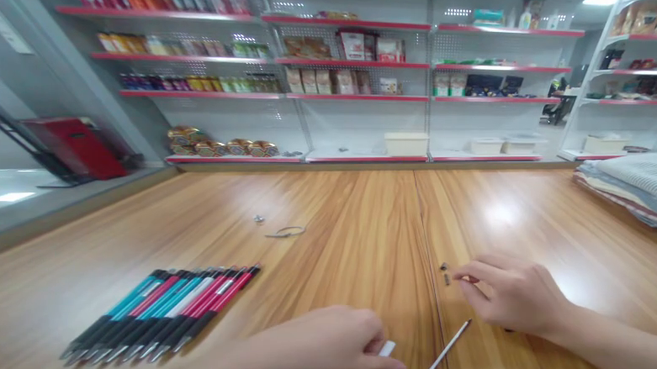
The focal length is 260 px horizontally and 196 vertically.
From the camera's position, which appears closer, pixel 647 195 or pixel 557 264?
pixel 557 264

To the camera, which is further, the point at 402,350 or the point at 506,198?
the point at 506,198

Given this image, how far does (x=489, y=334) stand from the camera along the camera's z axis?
192 mm

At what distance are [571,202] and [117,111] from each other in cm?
347.9

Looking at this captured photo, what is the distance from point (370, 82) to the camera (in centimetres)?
249.3

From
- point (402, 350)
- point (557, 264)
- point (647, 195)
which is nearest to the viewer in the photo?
point (402, 350)

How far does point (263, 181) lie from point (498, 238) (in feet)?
1.91

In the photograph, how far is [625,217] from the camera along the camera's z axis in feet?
1.08

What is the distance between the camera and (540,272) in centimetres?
17.7

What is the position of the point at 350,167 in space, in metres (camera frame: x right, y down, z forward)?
(0.067, -0.065, 0.805)

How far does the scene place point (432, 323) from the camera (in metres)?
0.23

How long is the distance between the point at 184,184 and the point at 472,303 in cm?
75.1

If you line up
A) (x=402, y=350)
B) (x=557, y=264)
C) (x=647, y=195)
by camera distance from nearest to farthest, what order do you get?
(x=402, y=350) → (x=557, y=264) → (x=647, y=195)

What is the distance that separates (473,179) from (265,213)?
18.77 inches

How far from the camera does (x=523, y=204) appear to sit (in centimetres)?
44.4

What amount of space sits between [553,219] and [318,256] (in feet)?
1.37

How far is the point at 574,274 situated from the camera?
233 millimetres

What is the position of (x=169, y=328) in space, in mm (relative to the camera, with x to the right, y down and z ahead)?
(-152, 191, 304)

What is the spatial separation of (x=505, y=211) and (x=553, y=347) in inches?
12.81

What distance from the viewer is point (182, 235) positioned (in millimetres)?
515

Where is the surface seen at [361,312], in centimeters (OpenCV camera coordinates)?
(2.2, 14.0, 20.4)

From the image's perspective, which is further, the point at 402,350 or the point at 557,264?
the point at 557,264

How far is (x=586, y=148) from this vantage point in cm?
228.1
